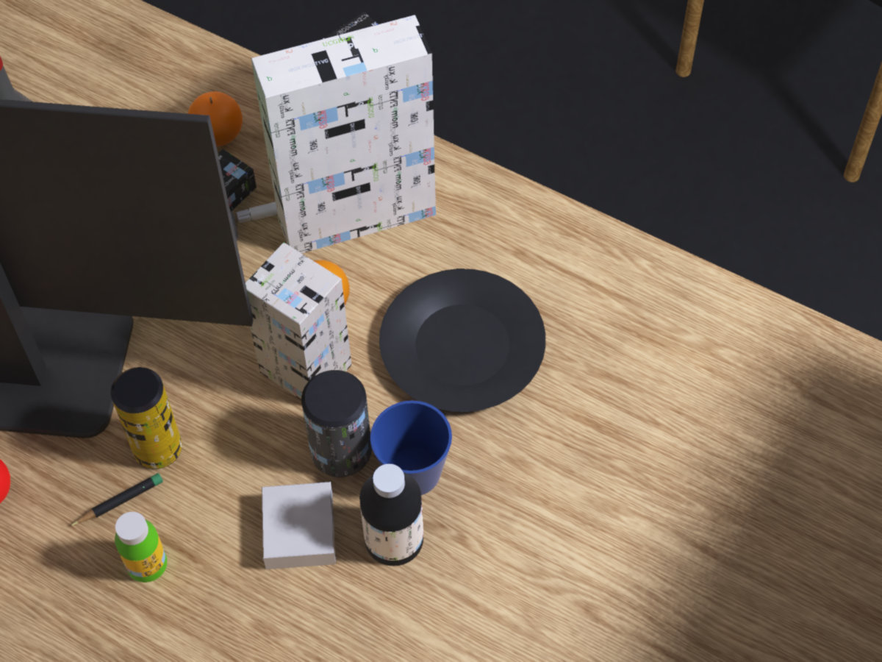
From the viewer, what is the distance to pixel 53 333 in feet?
5.901

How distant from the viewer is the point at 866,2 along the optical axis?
10.337 feet

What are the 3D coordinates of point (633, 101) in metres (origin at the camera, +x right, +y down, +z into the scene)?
(0.363, -0.432, 3.031)

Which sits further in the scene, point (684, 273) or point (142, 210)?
point (684, 273)

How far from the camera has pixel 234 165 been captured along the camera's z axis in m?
1.881

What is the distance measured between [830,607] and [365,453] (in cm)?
50.1

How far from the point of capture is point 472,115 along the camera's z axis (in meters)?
3.018

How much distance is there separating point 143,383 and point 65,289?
0.412 ft

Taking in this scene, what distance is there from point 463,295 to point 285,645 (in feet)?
1.470

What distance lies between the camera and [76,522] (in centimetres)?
168.3

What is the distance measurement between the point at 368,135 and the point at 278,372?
273 millimetres

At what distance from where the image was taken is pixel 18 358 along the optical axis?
171.5 cm

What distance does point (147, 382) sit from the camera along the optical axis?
162.3cm

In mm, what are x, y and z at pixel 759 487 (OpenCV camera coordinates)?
(337, 165, 1702)

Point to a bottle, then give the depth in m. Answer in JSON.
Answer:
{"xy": [392, 515], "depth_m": 1.570}

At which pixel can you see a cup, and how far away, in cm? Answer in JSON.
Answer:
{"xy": [413, 440], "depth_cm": 171.7}

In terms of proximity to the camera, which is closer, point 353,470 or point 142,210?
point 142,210

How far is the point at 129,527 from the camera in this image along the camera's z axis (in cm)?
158.4

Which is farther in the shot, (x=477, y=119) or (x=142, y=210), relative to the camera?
(x=477, y=119)
